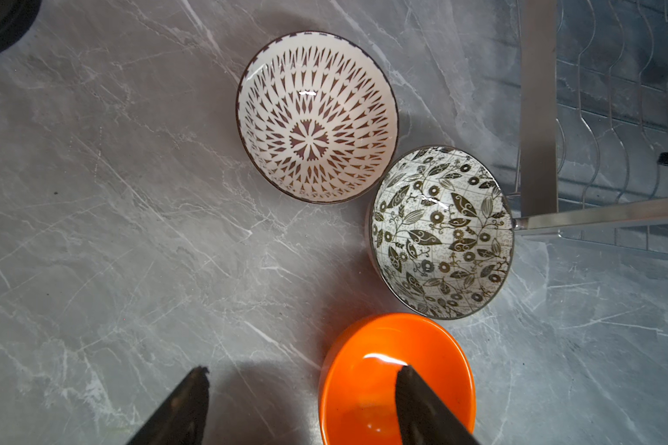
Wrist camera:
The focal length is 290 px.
How far are the gripper fingertips from the orange bowl seen at (389, 340)? A rough figure will do. Answer in a sentence.

It measures 14 cm.

Operator here: in the gripper camera, should I jog up or down to aim at the bowl whole seen at (314, 100)? Answer in a sentence.

Head up to aim at the bowl whole seen at (314, 100).

Is the leaf-patterned bowl seen at (439, 214) found on the right side of the jaws from the camera's view? Write 1 for yes and 0 for no.

1

Along the approach direction, how far is the leaf-patterned bowl seen at (439, 214) past the fingertips? A rough figure will do. Tell me briefly.

17 cm in the pointing direction.

